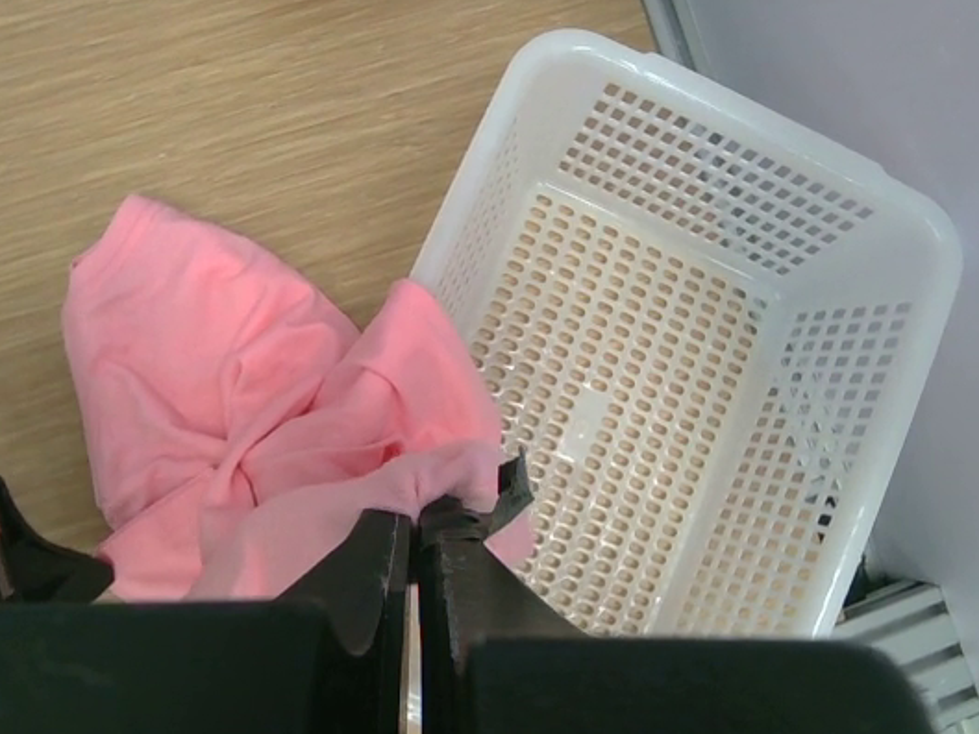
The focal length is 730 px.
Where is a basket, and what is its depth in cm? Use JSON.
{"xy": [648, 363], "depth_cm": 46.7}
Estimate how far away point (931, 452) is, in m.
0.449
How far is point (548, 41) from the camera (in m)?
0.362
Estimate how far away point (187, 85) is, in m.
0.453
